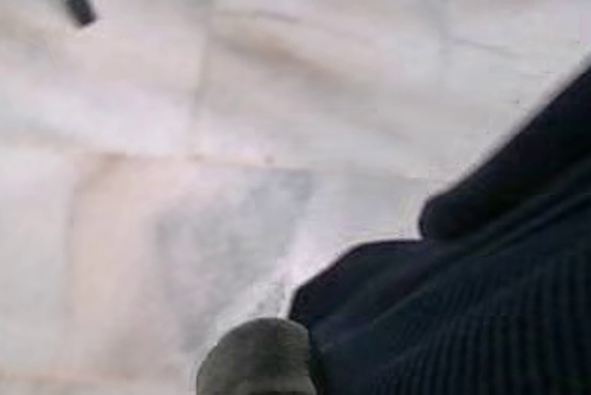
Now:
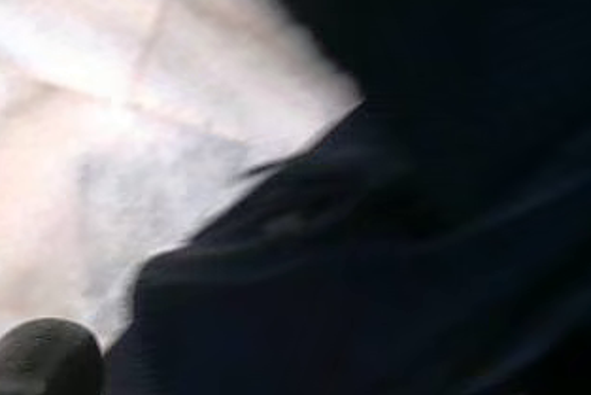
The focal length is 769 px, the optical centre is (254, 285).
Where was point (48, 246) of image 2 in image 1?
[139, 309]
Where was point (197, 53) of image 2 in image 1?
[246, 93]
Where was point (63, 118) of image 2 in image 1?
[131, 183]
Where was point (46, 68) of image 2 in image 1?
[107, 140]
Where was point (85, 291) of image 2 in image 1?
[183, 347]
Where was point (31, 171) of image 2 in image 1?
[110, 240]
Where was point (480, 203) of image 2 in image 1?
moved
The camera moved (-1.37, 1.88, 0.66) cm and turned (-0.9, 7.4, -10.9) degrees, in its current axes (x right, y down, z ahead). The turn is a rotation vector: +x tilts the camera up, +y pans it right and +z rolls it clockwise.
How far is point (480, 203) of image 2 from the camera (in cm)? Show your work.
Same point in image 1: it moved, so can't triangulate
Depth ≈ 7.4 cm
